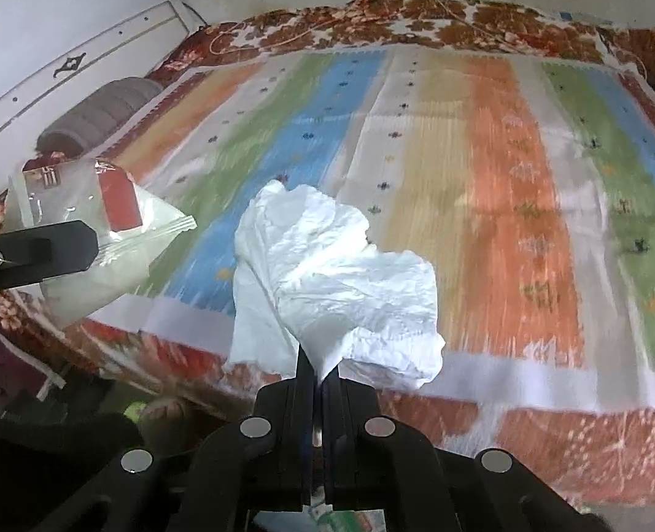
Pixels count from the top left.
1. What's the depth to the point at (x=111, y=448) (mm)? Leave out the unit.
363
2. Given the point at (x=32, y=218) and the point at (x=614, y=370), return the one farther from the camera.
point at (x=614, y=370)
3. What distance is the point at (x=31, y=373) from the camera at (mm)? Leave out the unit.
663
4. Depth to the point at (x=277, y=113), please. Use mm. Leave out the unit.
690
